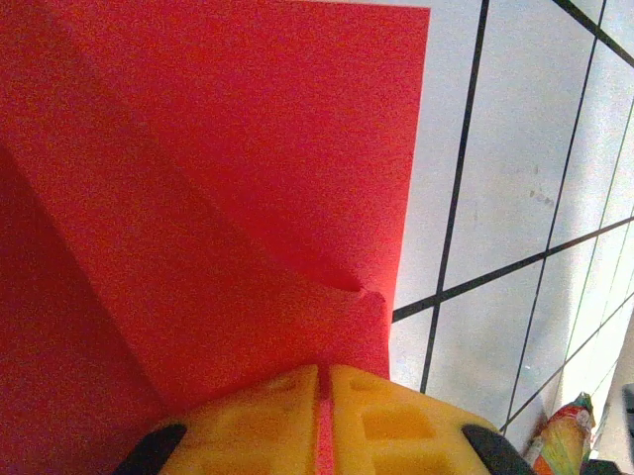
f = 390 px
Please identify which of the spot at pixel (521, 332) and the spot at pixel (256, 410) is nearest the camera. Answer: spot at pixel (256, 410)
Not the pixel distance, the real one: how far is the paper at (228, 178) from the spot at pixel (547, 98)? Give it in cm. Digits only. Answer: 13.9
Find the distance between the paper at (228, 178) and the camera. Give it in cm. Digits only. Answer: 6.6
